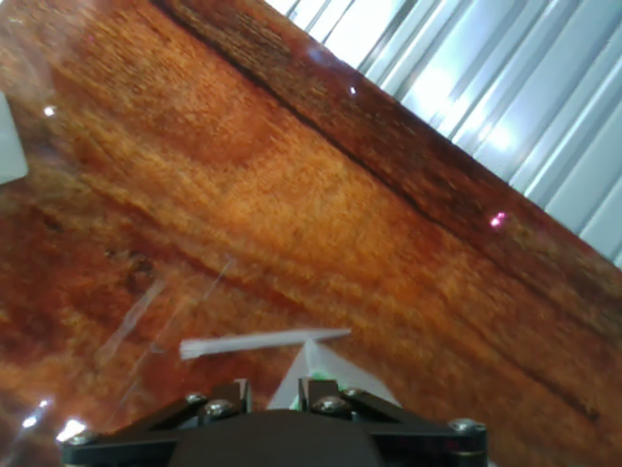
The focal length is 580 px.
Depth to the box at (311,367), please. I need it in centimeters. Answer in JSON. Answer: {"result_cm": 52.3}
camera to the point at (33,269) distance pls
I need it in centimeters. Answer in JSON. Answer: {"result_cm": 51.1}
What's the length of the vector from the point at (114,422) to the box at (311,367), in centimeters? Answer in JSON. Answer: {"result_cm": 18.1}
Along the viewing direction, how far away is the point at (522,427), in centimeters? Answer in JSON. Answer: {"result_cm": 53.4}
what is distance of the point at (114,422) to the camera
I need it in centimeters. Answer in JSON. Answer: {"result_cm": 51.5}
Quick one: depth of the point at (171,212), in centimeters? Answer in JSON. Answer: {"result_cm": 51.8}
